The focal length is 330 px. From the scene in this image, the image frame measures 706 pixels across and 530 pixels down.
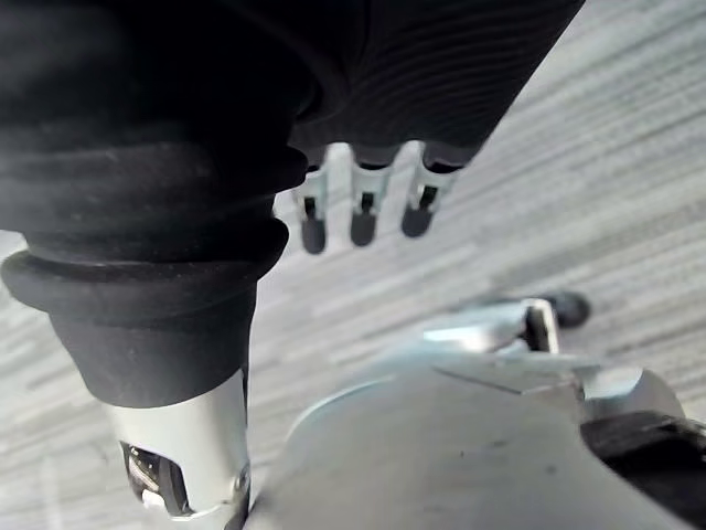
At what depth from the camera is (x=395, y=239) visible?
23.78 inches

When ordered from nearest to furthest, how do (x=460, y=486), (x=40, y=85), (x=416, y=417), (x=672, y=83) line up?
(x=40, y=85) < (x=460, y=486) < (x=416, y=417) < (x=672, y=83)

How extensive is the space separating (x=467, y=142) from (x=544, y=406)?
0.405 ft

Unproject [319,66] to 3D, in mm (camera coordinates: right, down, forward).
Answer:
(-5, -39, 61)

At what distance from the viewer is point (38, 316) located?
0.922 metres

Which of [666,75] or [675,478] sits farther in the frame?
[666,75]

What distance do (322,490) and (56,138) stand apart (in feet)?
0.406

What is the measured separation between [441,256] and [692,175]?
36.6cm

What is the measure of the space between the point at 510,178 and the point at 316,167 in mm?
519

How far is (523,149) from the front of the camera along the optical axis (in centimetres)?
55.0

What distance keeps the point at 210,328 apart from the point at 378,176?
0.372ft

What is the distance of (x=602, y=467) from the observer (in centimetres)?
11.5

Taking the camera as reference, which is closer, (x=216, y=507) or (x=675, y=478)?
(x=216, y=507)

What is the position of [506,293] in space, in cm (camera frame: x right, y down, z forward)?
(25.7, 2.6, 52.8)

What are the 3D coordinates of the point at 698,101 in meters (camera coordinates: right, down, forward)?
(0.525, -0.260, 0.477)

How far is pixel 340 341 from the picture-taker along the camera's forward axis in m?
0.613

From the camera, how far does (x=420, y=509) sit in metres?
0.100

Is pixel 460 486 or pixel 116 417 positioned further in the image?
pixel 460 486

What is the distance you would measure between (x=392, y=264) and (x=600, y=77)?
0.443m

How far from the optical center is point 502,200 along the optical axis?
1.803 feet

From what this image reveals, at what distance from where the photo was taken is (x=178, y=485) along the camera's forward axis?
2.91 inches

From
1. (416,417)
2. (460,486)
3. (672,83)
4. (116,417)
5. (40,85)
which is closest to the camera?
(40,85)

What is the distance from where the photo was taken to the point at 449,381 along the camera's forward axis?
0.642ft
